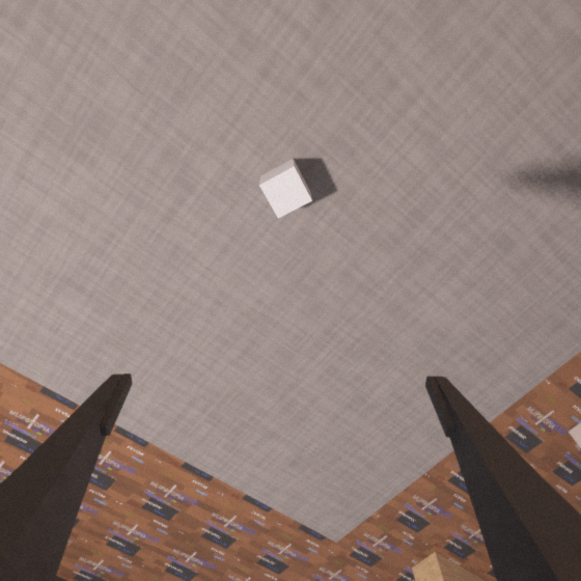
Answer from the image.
- the block @ 285,188 distance from viewpoint: 36.3 cm.
- the point at 156,217 depth estimate: 40.3 cm.
- measured distance the block @ 285,188 to the point at 156,217: 11.8 cm.
- camera proximity the point at 89,259 vs the point at 20,15: The point at 20,15.
- farther target (the point at 326,558, the point at 471,327): The point at 326,558.
- 3D distance between the point at 471,327 and the point at 89,259: 35.8 cm.
